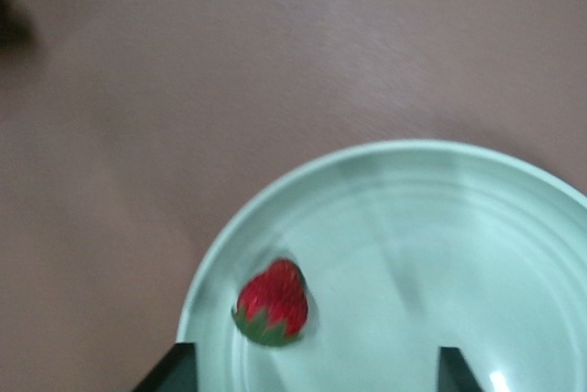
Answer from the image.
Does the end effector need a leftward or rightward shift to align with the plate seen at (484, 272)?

right

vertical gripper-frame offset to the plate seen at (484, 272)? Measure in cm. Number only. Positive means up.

+3.5

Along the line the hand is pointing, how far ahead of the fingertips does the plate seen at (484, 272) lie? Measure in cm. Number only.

1.7

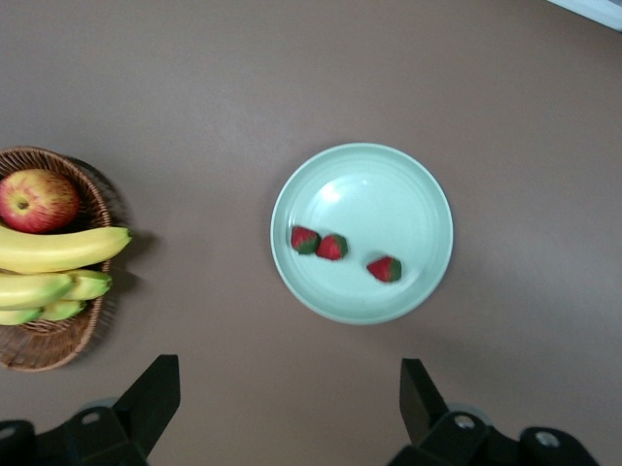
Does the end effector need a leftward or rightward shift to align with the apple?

left

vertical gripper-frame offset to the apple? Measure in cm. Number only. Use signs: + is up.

+8.2

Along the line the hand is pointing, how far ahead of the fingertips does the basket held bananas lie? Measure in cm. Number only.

23.4

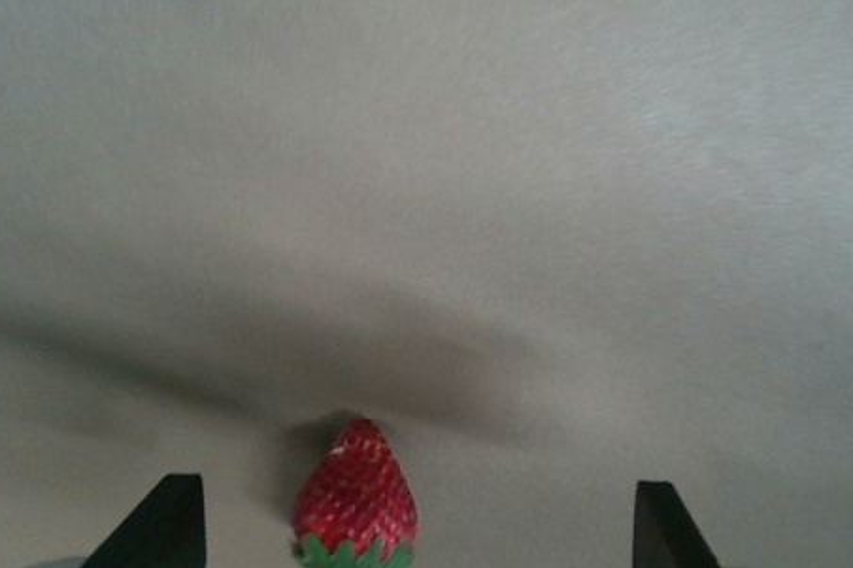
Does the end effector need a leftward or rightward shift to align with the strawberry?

left

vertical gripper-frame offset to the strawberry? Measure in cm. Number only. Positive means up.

+0.4

